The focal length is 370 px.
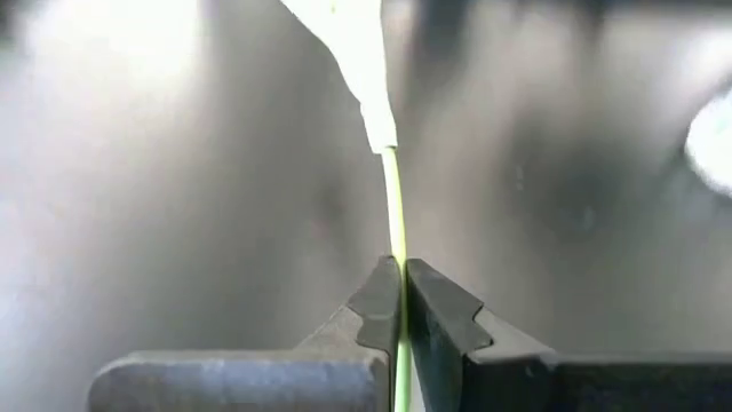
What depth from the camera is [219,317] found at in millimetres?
159

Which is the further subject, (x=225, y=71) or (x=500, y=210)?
(x=225, y=71)

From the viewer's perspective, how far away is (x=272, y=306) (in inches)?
6.42

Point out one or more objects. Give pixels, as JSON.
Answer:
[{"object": "pale leaf", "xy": [356, 52]}]

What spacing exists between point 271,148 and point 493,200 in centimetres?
12.4

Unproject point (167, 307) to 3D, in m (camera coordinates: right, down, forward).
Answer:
(-0.088, 0.043, 0.160)

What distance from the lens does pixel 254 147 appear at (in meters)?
0.21

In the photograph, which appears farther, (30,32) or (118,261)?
(30,32)

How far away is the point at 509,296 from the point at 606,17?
0.25 meters

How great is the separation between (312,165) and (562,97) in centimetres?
16.7

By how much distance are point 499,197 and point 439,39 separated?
0.13 m

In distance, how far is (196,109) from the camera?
0.717 feet

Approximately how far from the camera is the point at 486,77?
0.802ft

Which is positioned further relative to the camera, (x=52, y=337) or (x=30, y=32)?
(x=30, y=32)

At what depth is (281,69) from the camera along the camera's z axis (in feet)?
0.78

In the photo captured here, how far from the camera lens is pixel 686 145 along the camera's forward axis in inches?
8.78

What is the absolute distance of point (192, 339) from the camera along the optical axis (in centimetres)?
15.4

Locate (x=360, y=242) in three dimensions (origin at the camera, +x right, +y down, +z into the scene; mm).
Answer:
(-4, 16, 180)
